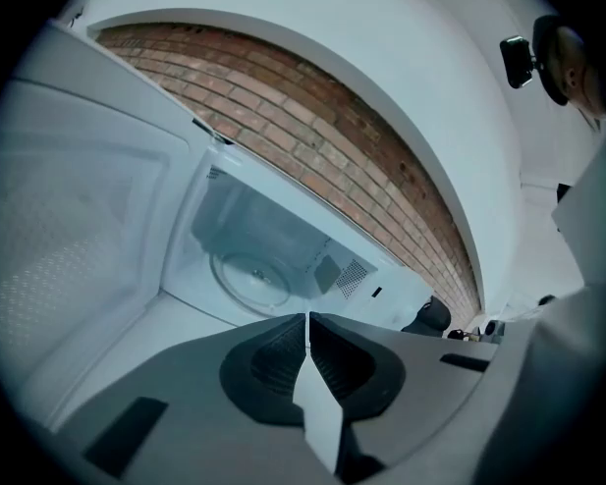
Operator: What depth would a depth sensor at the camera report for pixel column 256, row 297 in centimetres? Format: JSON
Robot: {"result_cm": 28}
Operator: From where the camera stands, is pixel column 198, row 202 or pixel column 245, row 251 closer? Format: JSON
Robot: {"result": "pixel column 198, row 202"}
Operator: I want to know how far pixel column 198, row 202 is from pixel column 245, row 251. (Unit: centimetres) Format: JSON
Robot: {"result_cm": 25}
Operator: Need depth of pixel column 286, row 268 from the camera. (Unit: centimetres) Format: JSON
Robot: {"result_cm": 44}
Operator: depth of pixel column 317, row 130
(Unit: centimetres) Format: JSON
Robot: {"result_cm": 43}
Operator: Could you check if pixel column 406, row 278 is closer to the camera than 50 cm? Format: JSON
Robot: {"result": true}
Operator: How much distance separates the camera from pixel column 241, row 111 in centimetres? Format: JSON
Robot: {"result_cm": 37}
